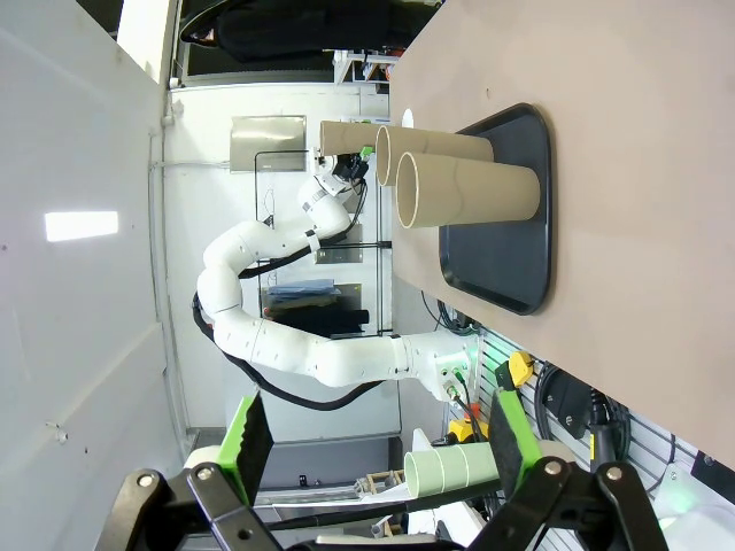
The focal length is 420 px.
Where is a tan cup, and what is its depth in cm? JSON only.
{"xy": [442, 189], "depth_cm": 42.5}
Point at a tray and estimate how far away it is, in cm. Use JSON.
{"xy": [494, 261], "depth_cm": 58.6}
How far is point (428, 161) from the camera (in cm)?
42.6
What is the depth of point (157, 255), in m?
3.789
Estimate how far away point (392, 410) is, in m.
4.577
